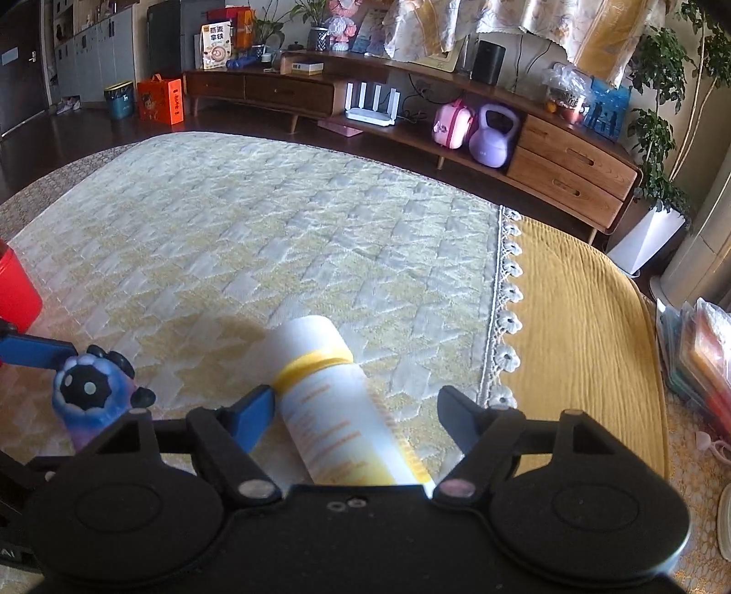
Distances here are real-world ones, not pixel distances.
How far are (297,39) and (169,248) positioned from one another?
193.0cm

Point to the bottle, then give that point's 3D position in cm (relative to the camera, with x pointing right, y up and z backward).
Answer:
(338, 402), at (-0.8, -3.7, -13.5)

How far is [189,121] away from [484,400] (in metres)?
2.272

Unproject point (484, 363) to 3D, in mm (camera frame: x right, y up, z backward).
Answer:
(82, -34, -211)

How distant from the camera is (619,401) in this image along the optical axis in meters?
0.200

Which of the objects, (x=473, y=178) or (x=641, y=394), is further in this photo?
(x=473, y=178)

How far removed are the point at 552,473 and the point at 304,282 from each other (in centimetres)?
20.8

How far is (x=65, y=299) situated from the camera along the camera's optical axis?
19.9cm

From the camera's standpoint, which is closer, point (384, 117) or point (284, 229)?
point (284, 229)

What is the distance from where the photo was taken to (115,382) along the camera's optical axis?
129mm

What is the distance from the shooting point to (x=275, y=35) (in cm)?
148.4

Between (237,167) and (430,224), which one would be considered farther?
(237,167)

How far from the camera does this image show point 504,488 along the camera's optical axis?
5.3cm

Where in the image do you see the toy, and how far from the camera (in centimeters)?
[89,398], 11.6 centimeters

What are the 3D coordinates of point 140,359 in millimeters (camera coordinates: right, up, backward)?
(-137, -30, -180)

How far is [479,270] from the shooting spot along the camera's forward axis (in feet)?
0.894

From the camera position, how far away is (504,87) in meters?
1.219

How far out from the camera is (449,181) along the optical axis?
1410 millimetres

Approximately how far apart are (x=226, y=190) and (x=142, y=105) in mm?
2374
